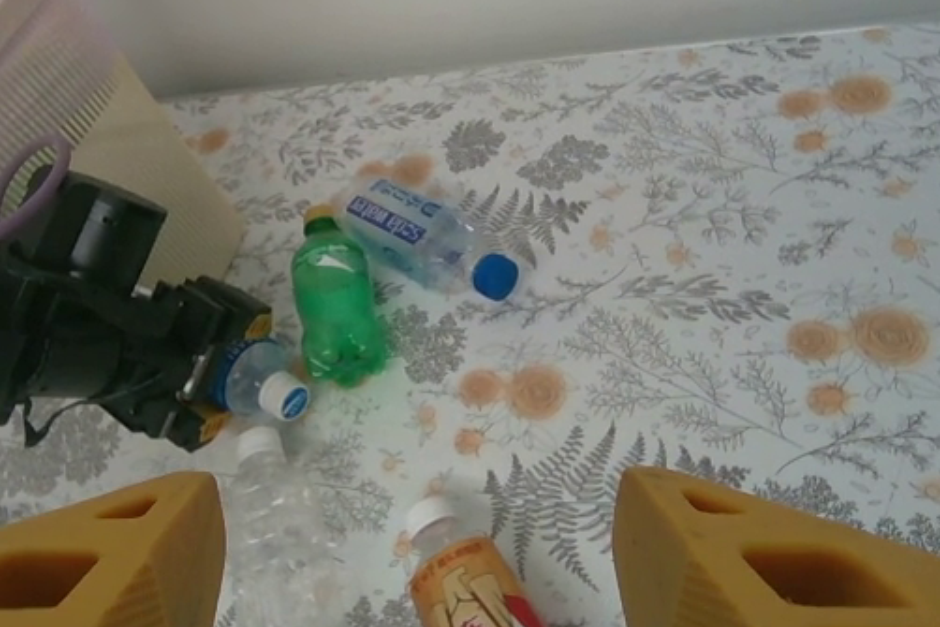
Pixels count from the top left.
Input: Given the red label @ (478,614) and the green bottle @ (334,306), return the one closer to the camera.
Output: The red label.
Input: What's the straight distance from the green bottle @ (334,306) over to the white cap @ (291,399)?
Output: 73 millimeters.
Input: To pick up the green bottle @ (334,306), how wide is it across?
Output: 64 millimeters.
Input: Give the depth of the blue cap @ (495,277) relative to the camera.
Output: 525 millimeters.
